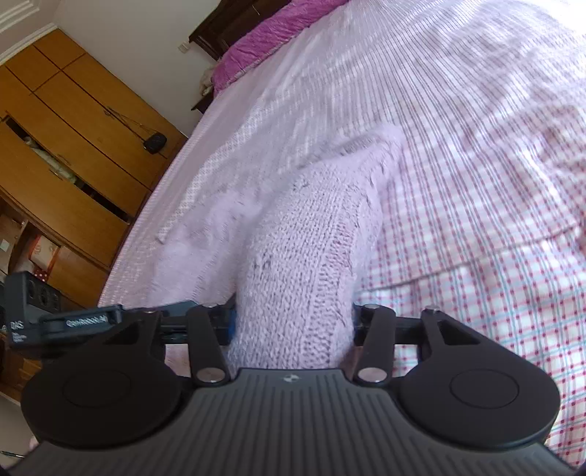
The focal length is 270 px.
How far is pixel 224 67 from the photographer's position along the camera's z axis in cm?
144.6

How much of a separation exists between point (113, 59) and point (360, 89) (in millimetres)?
2818

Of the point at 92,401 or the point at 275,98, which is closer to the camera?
the point at 92,401

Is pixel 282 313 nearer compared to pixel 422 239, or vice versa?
pixel 282 313

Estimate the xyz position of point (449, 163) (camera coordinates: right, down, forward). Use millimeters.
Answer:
(136, -58, 206)

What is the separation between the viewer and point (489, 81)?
0.222 m

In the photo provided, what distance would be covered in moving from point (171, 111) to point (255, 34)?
1.554 metres

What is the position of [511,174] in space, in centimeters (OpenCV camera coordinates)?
(16.7, -4.2, 15.7)

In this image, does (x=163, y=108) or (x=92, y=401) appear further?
(x=163, y=108)

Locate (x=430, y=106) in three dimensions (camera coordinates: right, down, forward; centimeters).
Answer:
(15.4, -13.8, 25.8)

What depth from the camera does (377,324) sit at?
3.41 inches

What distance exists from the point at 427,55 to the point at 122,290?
35.22 inches

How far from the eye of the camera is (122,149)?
79.87 inches

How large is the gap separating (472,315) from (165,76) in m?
2.819

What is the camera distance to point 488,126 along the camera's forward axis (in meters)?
0.191

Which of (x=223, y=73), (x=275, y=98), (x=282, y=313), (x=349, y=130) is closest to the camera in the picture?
(x=282, y=313)

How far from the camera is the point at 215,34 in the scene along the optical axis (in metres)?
1.741

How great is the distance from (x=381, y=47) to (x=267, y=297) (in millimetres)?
554

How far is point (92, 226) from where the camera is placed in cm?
170.6

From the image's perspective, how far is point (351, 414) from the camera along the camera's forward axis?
4.4 cm

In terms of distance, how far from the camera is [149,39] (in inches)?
69.40

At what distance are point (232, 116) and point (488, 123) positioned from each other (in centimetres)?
89.6

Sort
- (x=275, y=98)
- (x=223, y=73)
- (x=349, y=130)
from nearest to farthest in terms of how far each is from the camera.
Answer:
(x=349, y=130) → (x=275, y=98) → (x=223, y=73)
